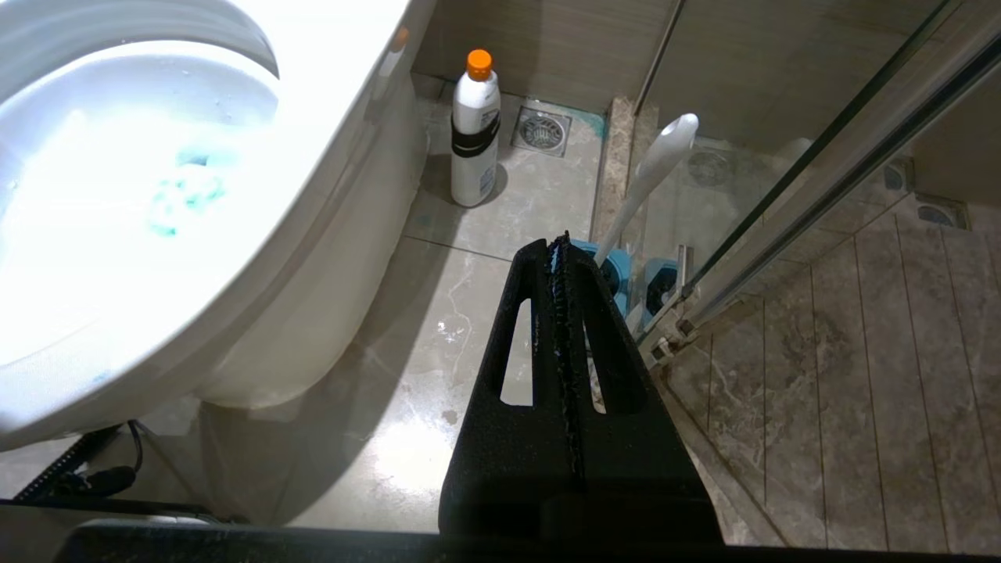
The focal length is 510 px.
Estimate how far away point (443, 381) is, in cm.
72.3
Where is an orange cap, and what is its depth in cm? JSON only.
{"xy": [478, 61], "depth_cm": 63.8}
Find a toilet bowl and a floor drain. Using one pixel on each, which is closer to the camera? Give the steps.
Toilet bowl: at (213, 139), depth ≈ 54.9 cm
Floor drain: at (543, 127), depth ≈ 96.2 cm
Depths: 54.9 < 96.2
Answer: toilet bowl
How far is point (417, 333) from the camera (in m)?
0.752
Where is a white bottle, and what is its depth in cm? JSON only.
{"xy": [478, 92], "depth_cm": 66.2}
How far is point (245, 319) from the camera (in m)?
0.374
